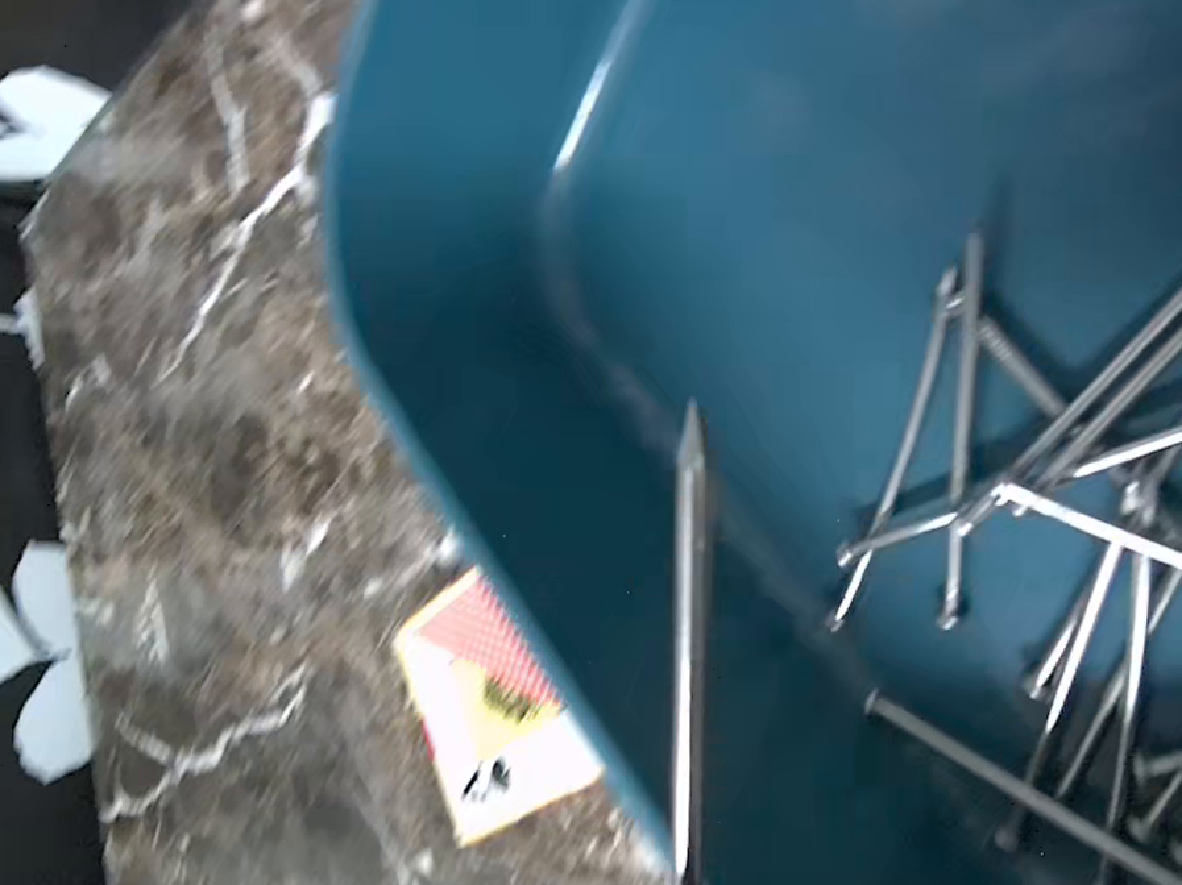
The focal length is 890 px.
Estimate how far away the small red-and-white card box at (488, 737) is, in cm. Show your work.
True span ≈ 6.8 cm
Endpoints: (414, 613), (533, 811)
Span in pixels = √((533 - 414)² + (811 - 613)²) = 231 px
Distance from the camera = focal length × true span / span in pixels = 890 × 6.8 / 231 = 26.2 cm
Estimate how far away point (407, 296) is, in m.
0.21
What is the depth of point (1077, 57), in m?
0.16
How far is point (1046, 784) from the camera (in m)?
0.17
